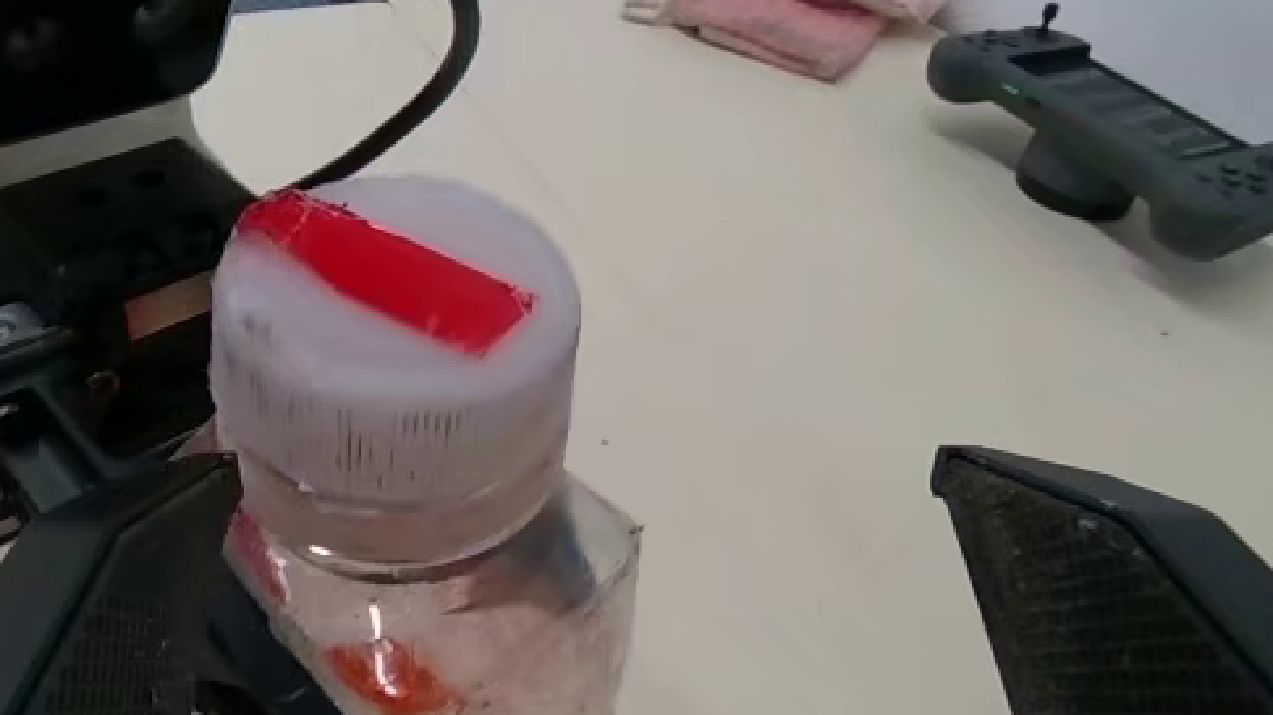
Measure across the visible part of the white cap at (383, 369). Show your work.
Actual size ≈ 4.2 cm
Edges: (213, 369), (572, 369)
Size in pixels = 572 - 213 = 359 px
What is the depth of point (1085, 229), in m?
0.57
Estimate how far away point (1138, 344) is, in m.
0.49
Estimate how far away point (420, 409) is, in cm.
10.3
